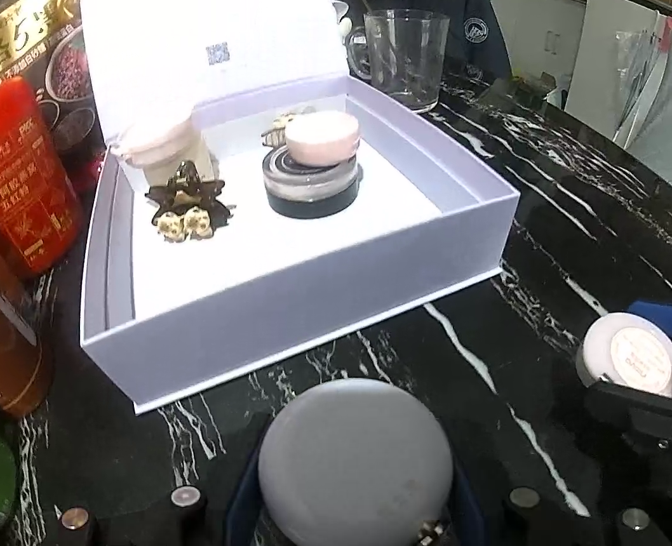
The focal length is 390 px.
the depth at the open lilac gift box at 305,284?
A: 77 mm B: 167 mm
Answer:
B
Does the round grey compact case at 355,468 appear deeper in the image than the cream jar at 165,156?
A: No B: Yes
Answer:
A
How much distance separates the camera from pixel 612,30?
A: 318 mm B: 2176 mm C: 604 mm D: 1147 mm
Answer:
D
